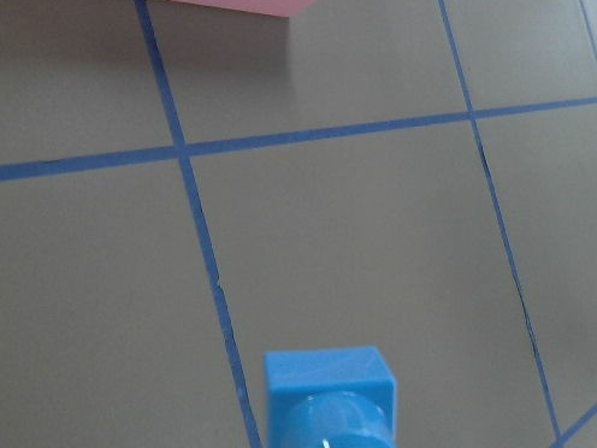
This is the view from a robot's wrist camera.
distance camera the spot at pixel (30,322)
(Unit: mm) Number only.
339
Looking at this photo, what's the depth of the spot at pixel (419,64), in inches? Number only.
24.7
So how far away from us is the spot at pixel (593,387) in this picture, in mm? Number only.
738
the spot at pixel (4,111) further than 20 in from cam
No
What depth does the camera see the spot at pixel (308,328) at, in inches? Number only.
18.4
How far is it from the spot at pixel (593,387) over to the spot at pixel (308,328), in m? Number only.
0.483
